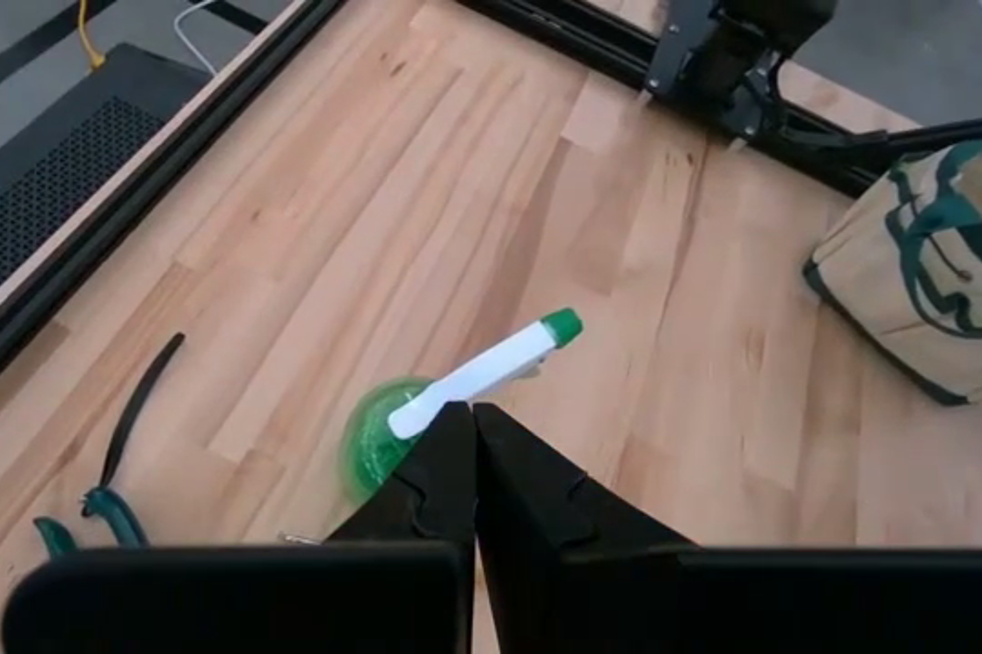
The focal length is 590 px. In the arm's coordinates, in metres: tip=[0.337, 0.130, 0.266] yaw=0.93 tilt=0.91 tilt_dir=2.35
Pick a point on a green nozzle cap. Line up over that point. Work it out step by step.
Green nozzle cap: pixel (562, 320)
Where the gripper would land: (348, 606)
Gap right in the image ≈ 0.073 m
Gap up in the image ≈ 0.098 m
Image right, in the arm's axes = (cos(yaw), sin(yaw)) = (cos(0.93), sin(0.93)) = (0.598, 0.802)
Image up, in the arm's axes = (-sin(yaw), cos(yaw)) = (-0.802, 0.598)
Move = gap right · image right + gap up · image up = 0.073 · (0.598, 0.802) + 0.098 · (-0.802, 0.598) = (-0.035, 0.117) m
Target = tip + move = (0.337, 0.130) + (-0.035, 0.117) = (0.302, 0.247) m
Distance to move = √((-0.035)² + 0.117²) = 0.122 m
Lined up before moving (within 0.02 m)? 0.122 ≥ 0.02, so no
